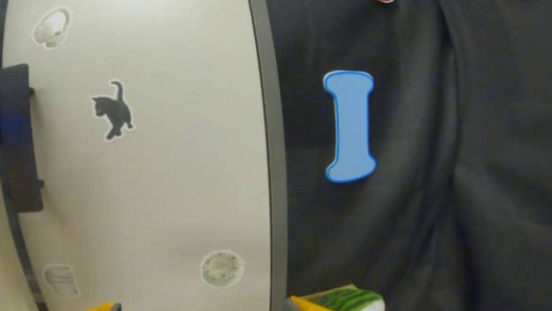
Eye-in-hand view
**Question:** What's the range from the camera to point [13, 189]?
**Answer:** 18.5 cm

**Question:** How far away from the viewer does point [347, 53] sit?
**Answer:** 71.7 cm

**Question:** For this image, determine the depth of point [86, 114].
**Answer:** 23.2 cm

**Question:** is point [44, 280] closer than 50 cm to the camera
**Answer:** yes

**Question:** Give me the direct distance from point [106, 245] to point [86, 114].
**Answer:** 14.4 cm

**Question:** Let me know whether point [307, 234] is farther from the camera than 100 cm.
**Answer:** no

